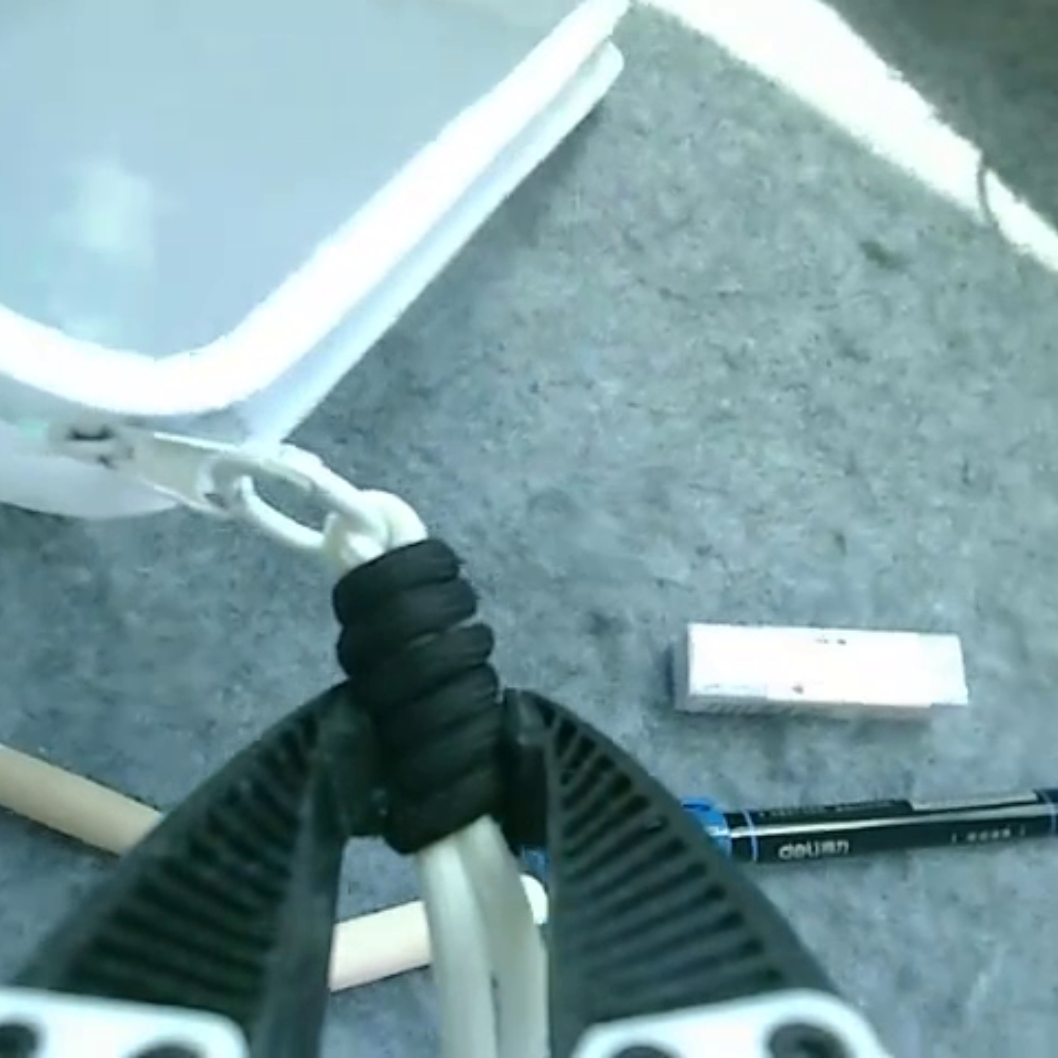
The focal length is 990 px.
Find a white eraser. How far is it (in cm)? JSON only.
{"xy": [823, 668], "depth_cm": 21.1}
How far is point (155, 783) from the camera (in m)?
0.212
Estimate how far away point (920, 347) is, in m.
0.255
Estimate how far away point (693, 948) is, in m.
0.084
